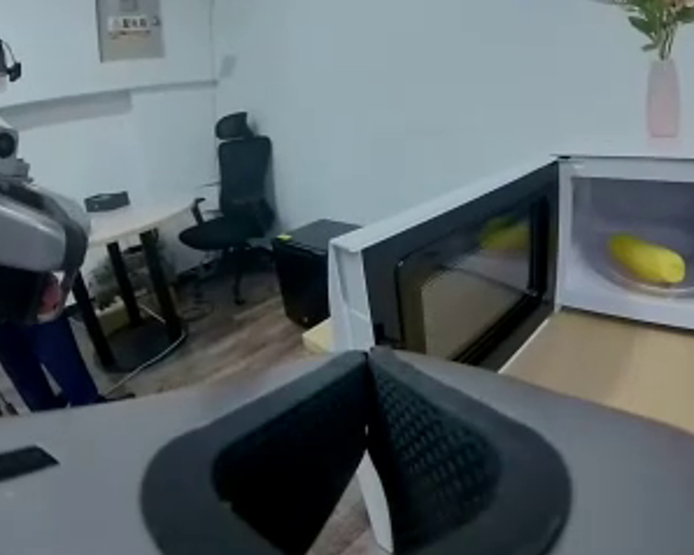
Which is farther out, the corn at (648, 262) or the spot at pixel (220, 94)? the spot at pixel (220, 94)
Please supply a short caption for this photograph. Robot gripper before an open microwave
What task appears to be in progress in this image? Possibly heating food in a microwave
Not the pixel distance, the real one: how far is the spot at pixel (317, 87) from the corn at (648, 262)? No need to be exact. approx. 174 cm
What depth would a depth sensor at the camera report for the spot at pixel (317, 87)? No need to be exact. approx. 170 cm
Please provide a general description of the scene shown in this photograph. The photograph shows an indoor room with pale walls and a wood-look floor, seen from behind a dark robotic gripper. On the right, an open appliance holds a yellow item, and a pink vase of flowers stands above it. A black office chair, a round table and part of another robot arm appear on the left.
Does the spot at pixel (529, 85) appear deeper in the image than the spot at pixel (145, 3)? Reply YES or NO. NO
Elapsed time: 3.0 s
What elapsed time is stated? 3.0 s
